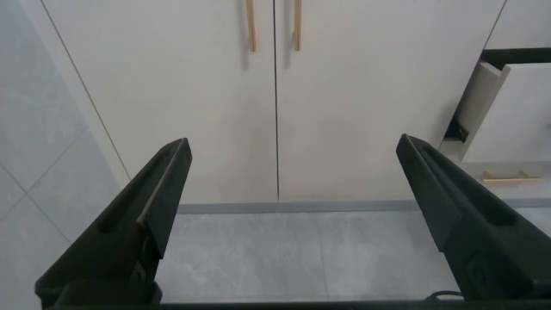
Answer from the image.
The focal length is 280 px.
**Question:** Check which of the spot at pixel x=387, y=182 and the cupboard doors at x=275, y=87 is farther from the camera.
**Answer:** the spot at pixel x=387, y=182

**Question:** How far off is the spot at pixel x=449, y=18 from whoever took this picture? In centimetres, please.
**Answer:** ~50.5 cm

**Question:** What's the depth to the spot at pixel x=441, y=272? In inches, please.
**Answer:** ~30.1 in

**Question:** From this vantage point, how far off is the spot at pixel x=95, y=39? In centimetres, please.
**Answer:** ~52.0 cm

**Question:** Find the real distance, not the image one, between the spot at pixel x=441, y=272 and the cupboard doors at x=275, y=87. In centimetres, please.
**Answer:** ~66.7 cm

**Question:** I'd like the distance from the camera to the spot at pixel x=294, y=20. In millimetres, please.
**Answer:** ~488 mm

